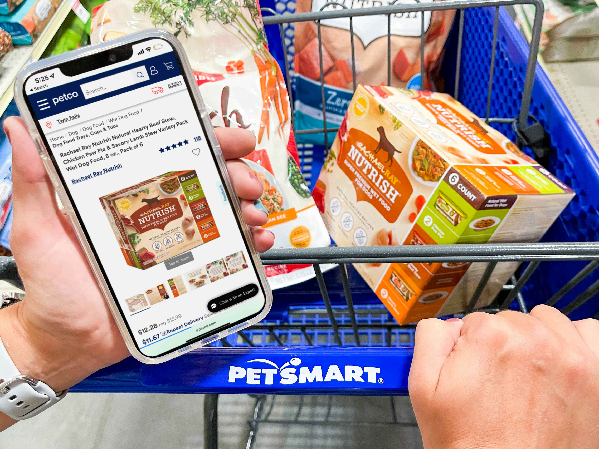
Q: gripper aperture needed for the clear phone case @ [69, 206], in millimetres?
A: 75mm
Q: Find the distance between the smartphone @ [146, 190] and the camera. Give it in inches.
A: 11.4in
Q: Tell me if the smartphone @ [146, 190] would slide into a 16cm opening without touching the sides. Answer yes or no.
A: Yes
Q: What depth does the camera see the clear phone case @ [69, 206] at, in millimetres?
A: 280mm
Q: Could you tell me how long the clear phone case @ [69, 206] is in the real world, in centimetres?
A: 14.9cm
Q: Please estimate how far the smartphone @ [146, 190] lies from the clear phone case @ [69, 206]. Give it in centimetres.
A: 3.5cm
